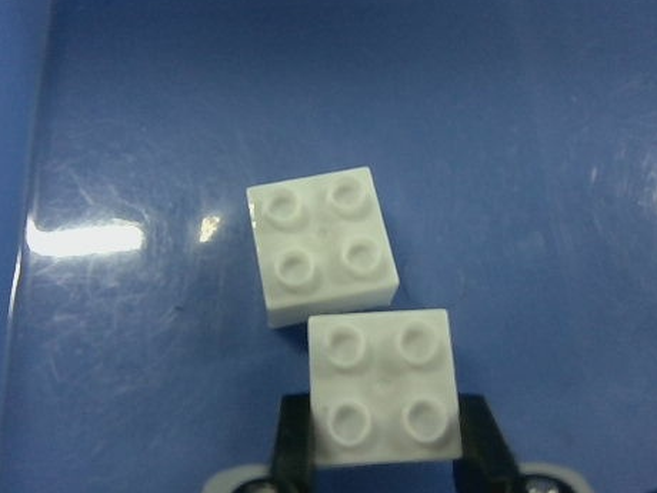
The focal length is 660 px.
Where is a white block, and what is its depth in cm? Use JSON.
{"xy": [383, 396], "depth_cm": 14.5}
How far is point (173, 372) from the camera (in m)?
0.167
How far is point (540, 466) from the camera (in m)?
0.155
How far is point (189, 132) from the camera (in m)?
0.194
